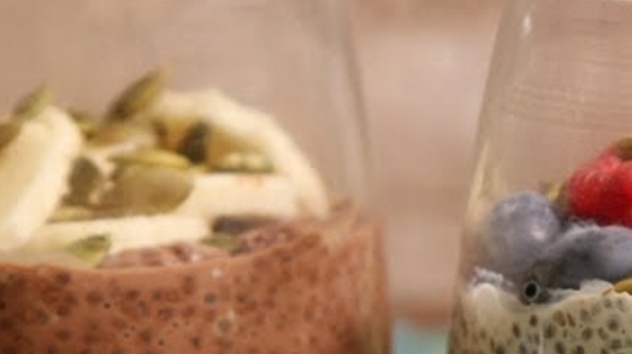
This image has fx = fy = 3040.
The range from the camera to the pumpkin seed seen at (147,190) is 45 centimeters.
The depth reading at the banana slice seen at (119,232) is 45 centimeters.
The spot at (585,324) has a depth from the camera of 42 centimeters.
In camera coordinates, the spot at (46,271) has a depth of 45 centimeters.
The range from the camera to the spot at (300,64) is 48 centimeters.
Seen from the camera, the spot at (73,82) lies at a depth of 48 centimeters.
